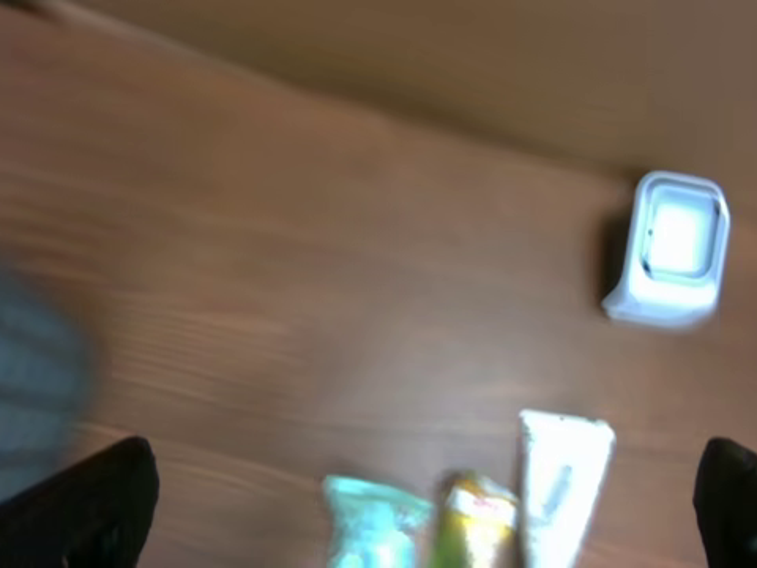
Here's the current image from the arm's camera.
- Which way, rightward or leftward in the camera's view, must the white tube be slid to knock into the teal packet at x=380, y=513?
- Leftward.
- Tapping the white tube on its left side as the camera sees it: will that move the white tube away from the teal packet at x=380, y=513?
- Yes.
